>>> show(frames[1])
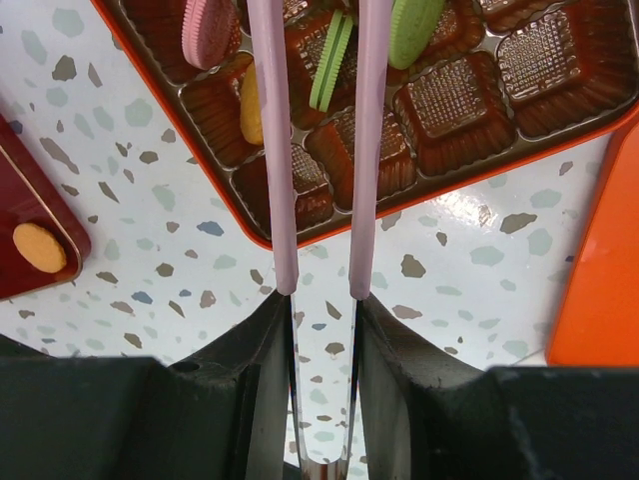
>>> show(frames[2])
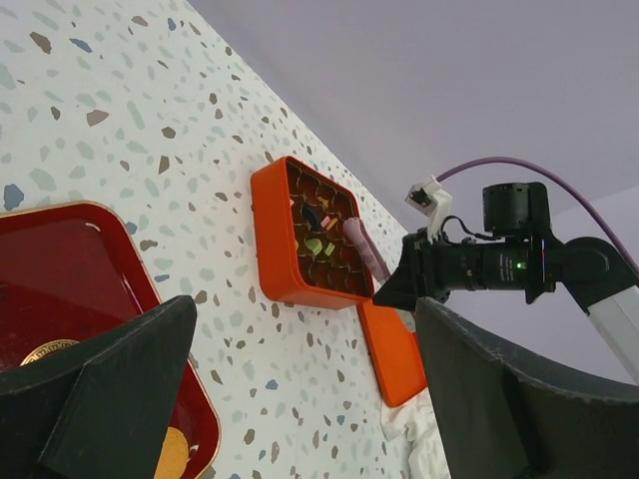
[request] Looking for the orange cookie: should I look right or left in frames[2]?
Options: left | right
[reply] left
